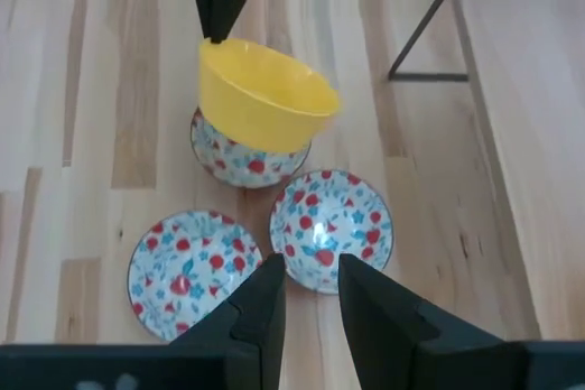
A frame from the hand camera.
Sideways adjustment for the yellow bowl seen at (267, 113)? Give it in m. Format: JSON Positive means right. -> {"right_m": -0.018}
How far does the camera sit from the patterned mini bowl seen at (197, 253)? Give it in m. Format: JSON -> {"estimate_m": 0.367}
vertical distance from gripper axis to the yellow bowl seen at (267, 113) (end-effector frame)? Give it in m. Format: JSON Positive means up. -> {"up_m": 0.027}
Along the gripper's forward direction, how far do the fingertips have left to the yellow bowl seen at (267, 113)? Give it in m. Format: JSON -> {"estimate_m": 0.155}
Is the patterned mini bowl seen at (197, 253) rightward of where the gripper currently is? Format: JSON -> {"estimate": false}
